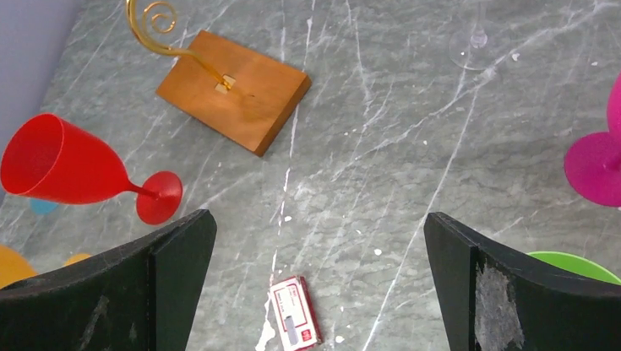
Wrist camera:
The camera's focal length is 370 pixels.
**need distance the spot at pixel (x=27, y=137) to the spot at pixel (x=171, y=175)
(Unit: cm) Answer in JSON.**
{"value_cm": 16.2}

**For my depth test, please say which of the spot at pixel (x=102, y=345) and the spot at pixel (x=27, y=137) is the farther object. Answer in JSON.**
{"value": "spot at pixel (x=27, y=137)"}

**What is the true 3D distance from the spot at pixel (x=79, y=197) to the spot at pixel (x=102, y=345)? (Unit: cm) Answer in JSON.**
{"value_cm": 35.8}

